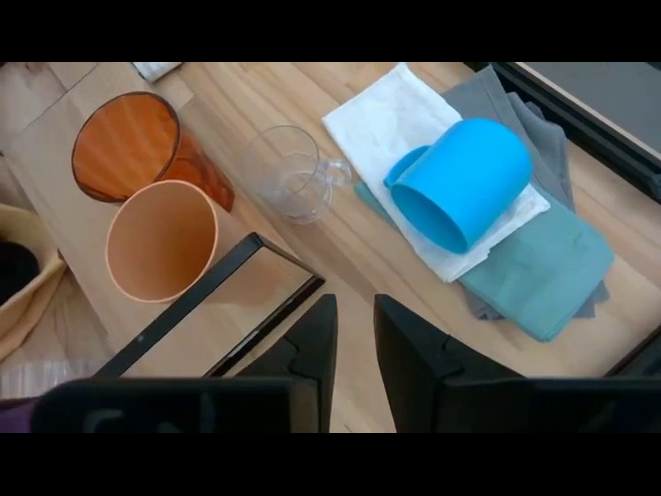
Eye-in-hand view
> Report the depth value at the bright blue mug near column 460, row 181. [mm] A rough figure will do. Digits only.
249
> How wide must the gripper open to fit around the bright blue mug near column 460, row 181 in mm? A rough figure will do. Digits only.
112
